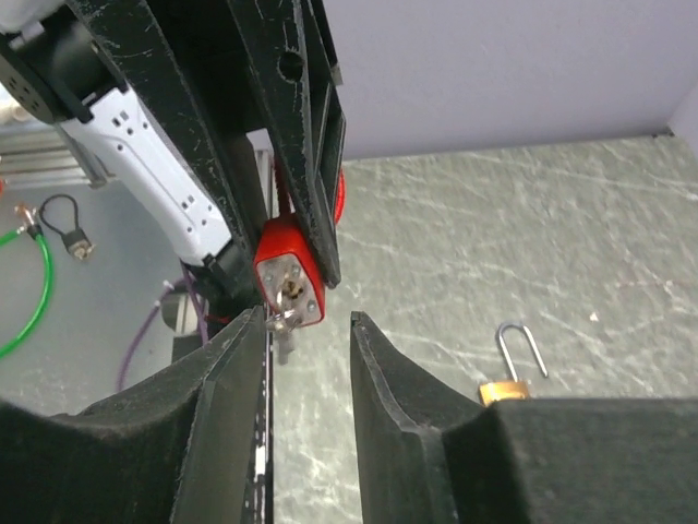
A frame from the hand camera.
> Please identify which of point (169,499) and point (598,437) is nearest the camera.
Between point (169,499) and point (598,437), the lens is nearest to point (598,437).
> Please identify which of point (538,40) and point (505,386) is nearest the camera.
Between point (538,40) and point (505,386), the lens is nearest to point (505,386).
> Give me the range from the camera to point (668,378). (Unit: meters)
Along the camera's viewing axis, point (668,378) is 0.606 metres out.
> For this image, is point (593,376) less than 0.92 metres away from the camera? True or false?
true
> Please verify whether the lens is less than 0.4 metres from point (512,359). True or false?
false
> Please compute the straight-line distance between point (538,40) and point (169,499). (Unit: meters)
The distance separating point (538,40) and point (169,499) is roughly 0.789 metres.
